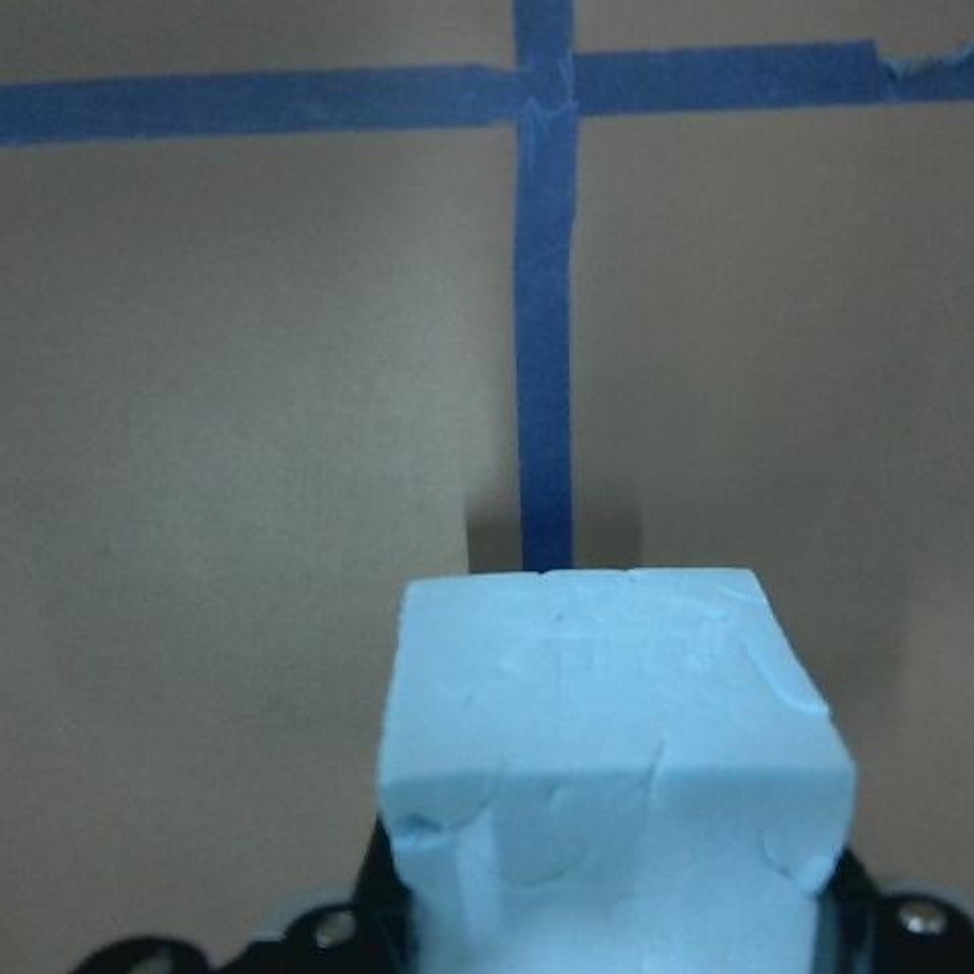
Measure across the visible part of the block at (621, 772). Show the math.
Physical size ≈ 5.7 cm
Opposite edges: (379, 772), (853, 772)
Size in pixels = 853 - 379 = 474 px
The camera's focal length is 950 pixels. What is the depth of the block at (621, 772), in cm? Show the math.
Distance = focal length * physical size / size in pixels = 950 * 5.7 / 474 = 11.4 cm
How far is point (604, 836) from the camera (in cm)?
11.6
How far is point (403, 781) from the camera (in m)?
0.114
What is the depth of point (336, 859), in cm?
21.5
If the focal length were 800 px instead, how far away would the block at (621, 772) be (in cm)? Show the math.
Distance = focal length * physical size / size in pixels = 800 * 5.7 / 474 = 9.6 cm
